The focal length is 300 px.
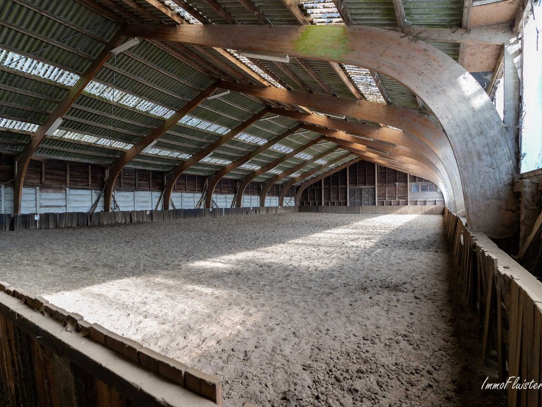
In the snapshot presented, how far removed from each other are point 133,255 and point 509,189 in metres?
10.6

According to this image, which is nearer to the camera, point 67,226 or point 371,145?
point 67,226

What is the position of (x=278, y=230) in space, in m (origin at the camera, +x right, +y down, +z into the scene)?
(0.47, 1.68, 19.13)

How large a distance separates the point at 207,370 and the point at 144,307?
253 centimetres

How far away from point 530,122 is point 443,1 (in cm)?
319

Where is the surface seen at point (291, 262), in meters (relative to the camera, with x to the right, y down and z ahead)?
(0.65, 1.86, 9.57)

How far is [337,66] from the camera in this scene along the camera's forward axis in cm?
1112

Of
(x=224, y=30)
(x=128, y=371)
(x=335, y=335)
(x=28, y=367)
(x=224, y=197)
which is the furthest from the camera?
(x=224, y=197)

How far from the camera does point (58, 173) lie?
20.0 m

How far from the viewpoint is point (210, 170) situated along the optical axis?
3036cm

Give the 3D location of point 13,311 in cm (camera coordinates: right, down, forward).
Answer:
(-253, 106, 299)

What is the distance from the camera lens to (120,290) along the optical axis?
257 inches

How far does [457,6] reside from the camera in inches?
253

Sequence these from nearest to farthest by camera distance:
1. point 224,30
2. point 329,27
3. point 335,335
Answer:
point 335,335
point 329,27
point 224,30

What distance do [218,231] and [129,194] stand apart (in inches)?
421

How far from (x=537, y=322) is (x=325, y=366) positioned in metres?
2.31

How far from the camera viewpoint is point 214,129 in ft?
75.4

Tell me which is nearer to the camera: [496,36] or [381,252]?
[496,36]

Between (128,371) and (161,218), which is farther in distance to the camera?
(161,218)

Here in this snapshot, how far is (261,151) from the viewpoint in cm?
2839

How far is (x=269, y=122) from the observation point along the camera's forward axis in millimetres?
24358

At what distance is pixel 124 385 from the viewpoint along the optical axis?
1.87 m

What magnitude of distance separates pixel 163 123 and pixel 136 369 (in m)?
20.0
